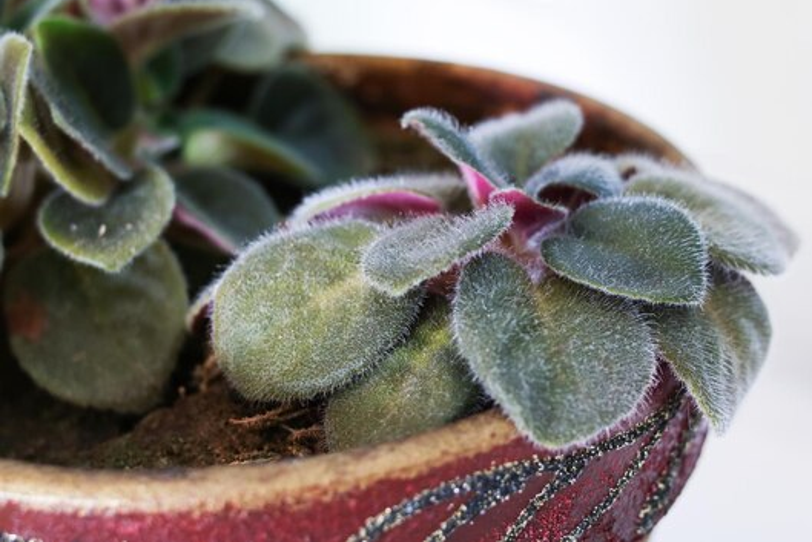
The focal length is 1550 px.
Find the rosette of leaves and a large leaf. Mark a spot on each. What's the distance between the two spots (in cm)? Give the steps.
Rosette of leaves: at (502, 286), depth ≈ 29.9 cm
Large leaf: at (304, 313), depth ≈ 30.4 cm
Gap in the image plane ≈ 3.9 cm
Depth gap = 30.4 - 29.9 = 0.5 cm
Straight-line distance = sqrt(gap in the image plane^2 + depth gap^2) = sqrt(3.9^2 + 0.5^2) = 3.9 cm
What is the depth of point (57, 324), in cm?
35.8
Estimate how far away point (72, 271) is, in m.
0.366
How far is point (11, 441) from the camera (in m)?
0.357
